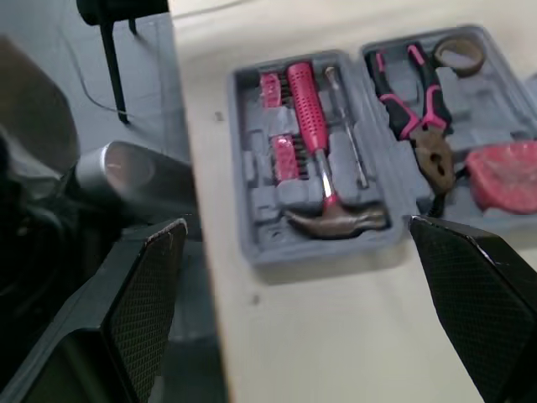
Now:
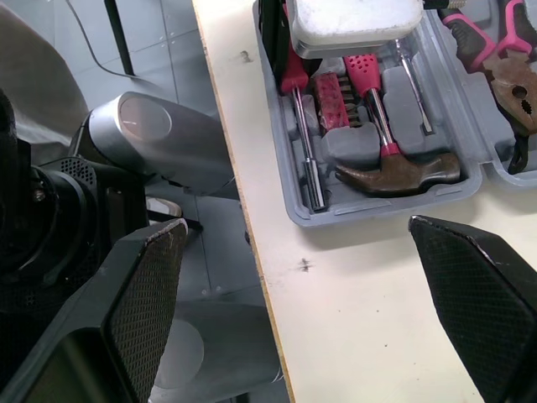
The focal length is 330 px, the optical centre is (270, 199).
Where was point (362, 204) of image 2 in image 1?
[306, 245]
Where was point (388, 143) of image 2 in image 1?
[329, 194]
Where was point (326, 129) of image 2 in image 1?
[279, 180]
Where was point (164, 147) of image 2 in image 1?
[143, 191]
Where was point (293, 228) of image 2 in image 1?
[246, 265]
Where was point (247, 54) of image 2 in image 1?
[221, 114]
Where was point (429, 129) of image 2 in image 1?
[364, 184]
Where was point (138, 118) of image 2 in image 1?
[123, 165]
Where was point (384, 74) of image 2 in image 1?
[331, 137]
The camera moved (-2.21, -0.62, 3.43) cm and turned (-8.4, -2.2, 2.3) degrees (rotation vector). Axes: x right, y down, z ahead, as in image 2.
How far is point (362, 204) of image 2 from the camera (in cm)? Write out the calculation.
Same point in image 1: (306, 245)
Lens distortion: small
Corrected for the turn = (306, 245) rotated by (8.4, 2.2, -2.3) degrees = (319, 195)
Disparity in x = 319 - 362 = -43 px
Pixels from centre = 319 - 270 = 49 px
Depth = (focal length * move right - pixels from centre * move ahead) / disparity = (330 * (-2.21) - 49 * 3.43) / (-43) = (-729.3 - 168.07) / (-43) = -897.37 / (-43) = 20.9 cm
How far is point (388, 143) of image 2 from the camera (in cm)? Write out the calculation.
Same point in image 1: (329, 194)
Lens distortion: small
Corrected for the turn = (329, 194) rotated by (8.4, 2.2, -2.3) degrees = (342, 142)
Disparity in x = 342 - 388 = -46 px
Pixels from centre = 342 - 270 = 72 px
Depth = (focal length * move right - pixels from centre * move ahead) / disparity = (330 * (-2.21) - 72 * 3.43) / (-46) = (-729.3 - 246.96) / (-46) = -976.26 / (-46) = 21.2 cm
